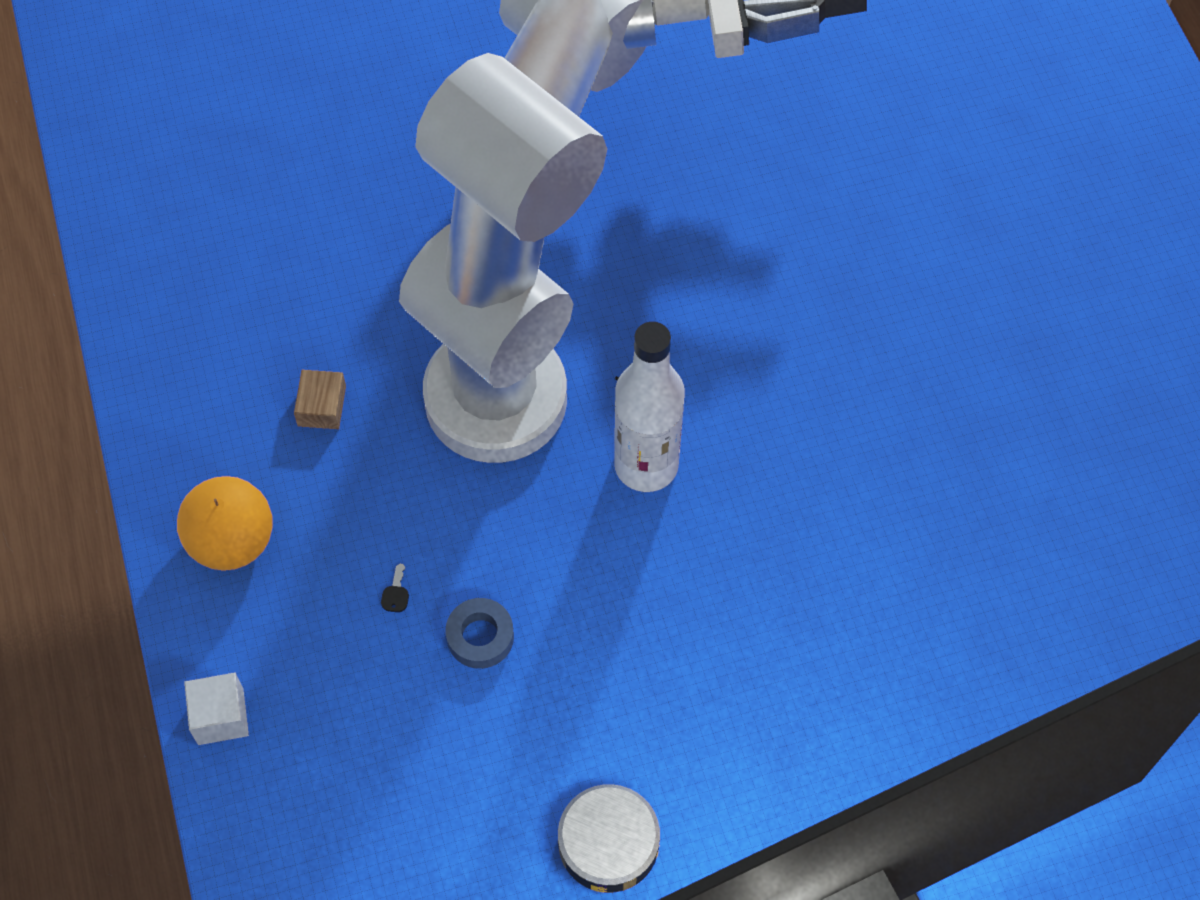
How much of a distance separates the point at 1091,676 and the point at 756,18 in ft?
2.19

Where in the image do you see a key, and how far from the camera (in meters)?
(395, 593), 1.711 meters

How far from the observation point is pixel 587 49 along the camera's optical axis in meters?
1.65

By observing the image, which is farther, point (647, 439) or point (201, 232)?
point (201, 232)

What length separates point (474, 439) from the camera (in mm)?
1746

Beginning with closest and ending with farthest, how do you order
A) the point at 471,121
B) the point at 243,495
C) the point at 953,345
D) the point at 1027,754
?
the point at 1027,754
the point at 471,121
the point at 243,495
the point at 953,345

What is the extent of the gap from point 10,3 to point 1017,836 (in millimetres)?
2112

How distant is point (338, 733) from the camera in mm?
1655

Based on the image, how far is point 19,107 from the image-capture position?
9.206 feet

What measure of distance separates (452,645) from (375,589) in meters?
0.10

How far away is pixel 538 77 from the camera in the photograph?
1.53 metres

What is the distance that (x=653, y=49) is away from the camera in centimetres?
199.3

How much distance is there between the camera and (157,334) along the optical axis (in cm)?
183.7

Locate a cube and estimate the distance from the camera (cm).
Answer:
(216,708), 161.9 cm

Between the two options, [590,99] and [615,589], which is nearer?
[615,589]

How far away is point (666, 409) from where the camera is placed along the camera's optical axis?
163.2cm

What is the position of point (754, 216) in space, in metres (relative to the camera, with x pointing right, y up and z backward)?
(0.154, 0.232, -1.898)

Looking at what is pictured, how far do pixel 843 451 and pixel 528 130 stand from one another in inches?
19.79

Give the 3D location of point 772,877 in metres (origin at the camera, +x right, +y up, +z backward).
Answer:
(0.106, -0.263, -1.175)
